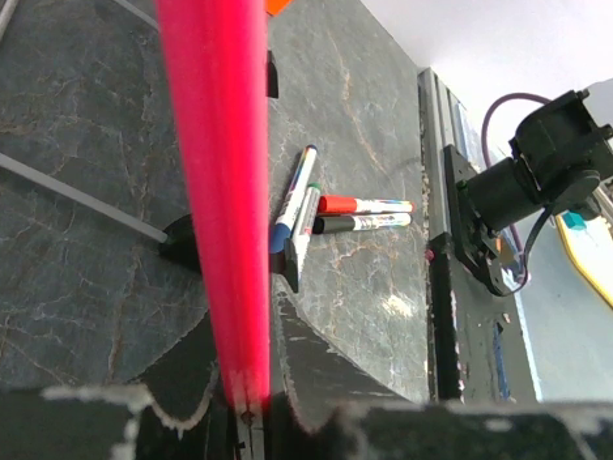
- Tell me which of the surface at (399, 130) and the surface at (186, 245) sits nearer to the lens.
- The surface at (186, 245) is closer.
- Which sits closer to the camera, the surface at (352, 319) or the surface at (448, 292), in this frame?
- The surface at (352, 319) is nearer.
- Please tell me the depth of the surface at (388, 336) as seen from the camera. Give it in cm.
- That's 37.2 centimetres.
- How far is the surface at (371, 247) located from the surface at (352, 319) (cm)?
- ~8.2 centimetres
